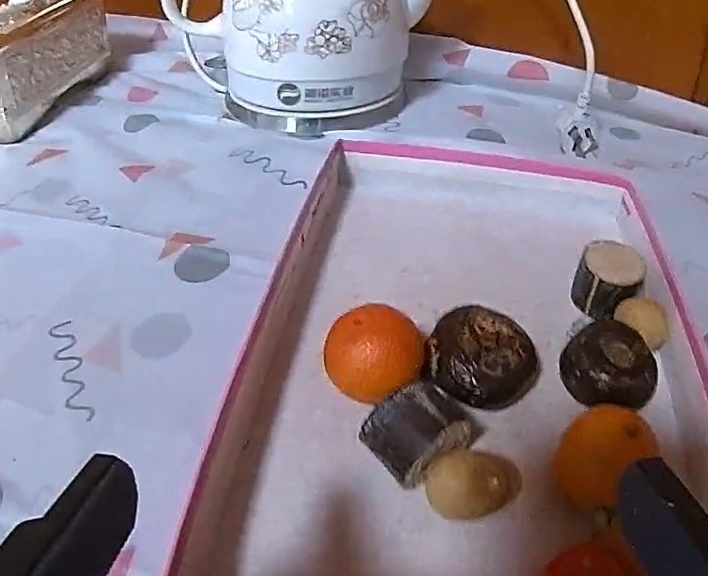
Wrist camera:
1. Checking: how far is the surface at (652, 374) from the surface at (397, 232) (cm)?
About 16.0 cm
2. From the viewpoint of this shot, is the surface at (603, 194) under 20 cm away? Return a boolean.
False
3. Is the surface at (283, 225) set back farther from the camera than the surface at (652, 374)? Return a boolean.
True
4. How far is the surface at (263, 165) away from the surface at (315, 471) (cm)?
About 23.5 cm
